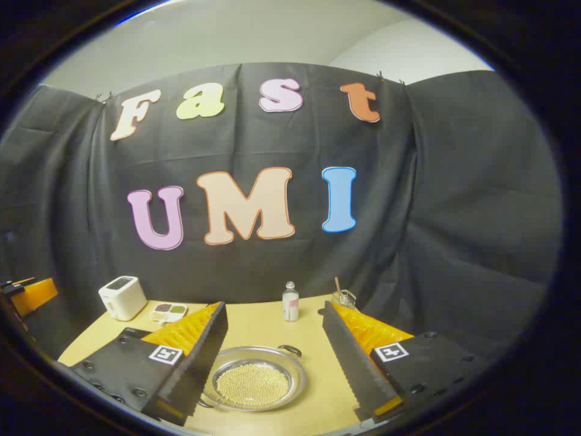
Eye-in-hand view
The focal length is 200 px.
The wooden table at 262,324 has a depth from the camera of 628 mm.
The front-to-back separation from the small bottle at 290,301 back to the stick at 338,284 is 120 mm.
The depth at pixel 186,289 is 735 mm.
